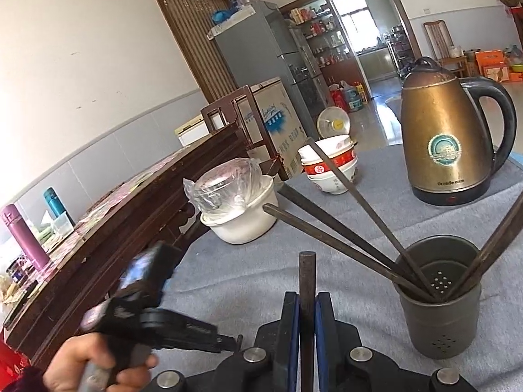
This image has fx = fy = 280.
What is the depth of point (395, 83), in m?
4.103
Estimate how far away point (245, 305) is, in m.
0.427
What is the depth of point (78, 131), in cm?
121.4
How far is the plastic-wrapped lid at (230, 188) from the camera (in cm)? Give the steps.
Actual size ≈ 15.0 cm
Edges: (195, 204), (261, 176)
Size in pixels = √((261 − 195)² + (204 − 176)²) = 72 px
Distance from the camera = focal length × actual size ÷ size in pixels = 280 × 15.0 ÷ 72 = 58.3 cm
